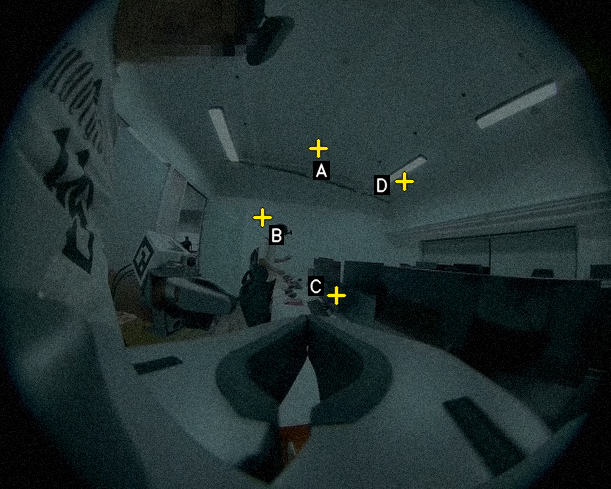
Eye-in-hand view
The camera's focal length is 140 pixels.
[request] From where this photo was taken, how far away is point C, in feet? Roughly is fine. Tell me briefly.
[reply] Looks like 3 feet.
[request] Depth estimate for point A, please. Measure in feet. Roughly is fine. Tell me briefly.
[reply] Roughly 9 feet.
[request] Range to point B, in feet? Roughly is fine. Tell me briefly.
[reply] Close to 11 feet.
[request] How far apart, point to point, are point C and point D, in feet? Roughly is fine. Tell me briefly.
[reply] Around 13 feet.
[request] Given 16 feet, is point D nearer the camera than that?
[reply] Yes
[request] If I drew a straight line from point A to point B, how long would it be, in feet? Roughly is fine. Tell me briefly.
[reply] Approximately 7 feet.
